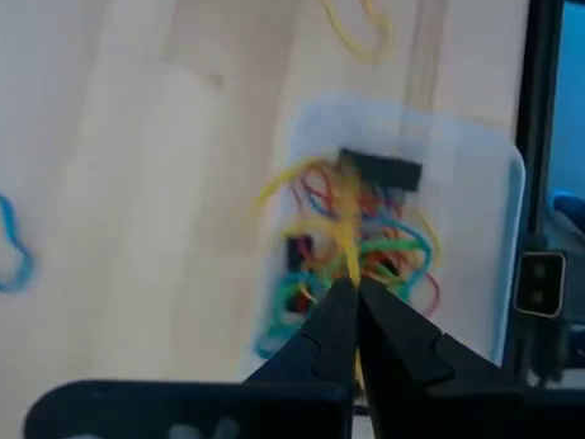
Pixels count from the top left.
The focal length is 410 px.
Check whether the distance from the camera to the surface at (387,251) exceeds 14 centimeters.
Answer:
Yes
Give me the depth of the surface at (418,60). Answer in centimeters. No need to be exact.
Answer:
33
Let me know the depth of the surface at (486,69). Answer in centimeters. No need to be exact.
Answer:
33
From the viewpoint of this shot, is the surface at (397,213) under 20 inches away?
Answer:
Yes
